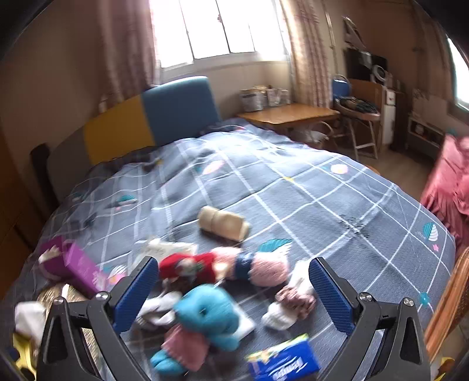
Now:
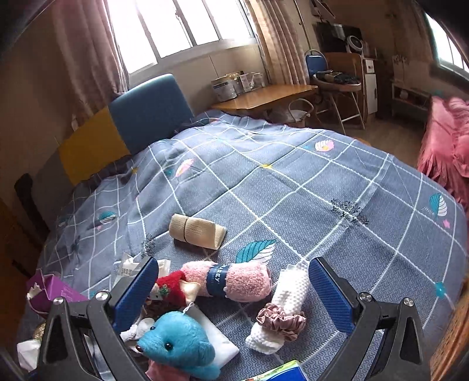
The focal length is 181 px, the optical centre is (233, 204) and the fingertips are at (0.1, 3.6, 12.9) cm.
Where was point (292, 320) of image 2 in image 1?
[305, 299]
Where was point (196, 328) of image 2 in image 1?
[227, 299]
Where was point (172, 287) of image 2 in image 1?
[205, 265]
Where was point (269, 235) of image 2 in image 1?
[287, 235]
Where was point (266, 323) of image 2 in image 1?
[284, 301]
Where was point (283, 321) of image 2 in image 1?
[298, 299]
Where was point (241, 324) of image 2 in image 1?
[259, 304]
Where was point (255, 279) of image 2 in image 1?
[277, 266]
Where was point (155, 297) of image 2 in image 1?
[187, 272]
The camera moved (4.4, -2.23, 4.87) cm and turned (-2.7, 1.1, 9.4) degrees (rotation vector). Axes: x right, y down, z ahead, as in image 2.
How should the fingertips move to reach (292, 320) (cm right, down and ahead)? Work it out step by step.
In image 1: (305, 299)
Lens distortion: too large to triangulate
Depth ≈ 14.4 cm
Right of the camera ≈ 5.8 cm
Down from the camera ≈ 11.4 cm
Offset = (right, down, depth) − fingertips = (5.8, 11.4, 14.4) − (0.1, 3.6, 12.9) = (5.7, 7.8, 1.5) cm
Would closing now pinch that exact spot? no
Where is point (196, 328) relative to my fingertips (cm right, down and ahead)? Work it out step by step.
In image 1: (227, 299)
Lens distortion: too large to triangulate
Depth ≈ 14.6 cm
Right of the camera ≈ -3.6 cm
Down from the camera ≈ 12.3 cm
Offset = (right, down, depth) − fingertips = (-3.6, 12.3, 14.6) − (0.1, 3.6, 12.9) = (-3.7, 8.7, 1.7) cm
Would closing now pinch that exact spot? no
